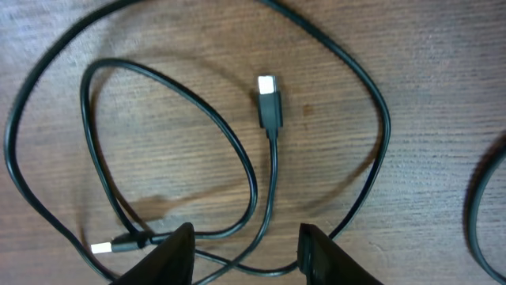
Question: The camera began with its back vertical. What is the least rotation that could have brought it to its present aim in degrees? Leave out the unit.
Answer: 65

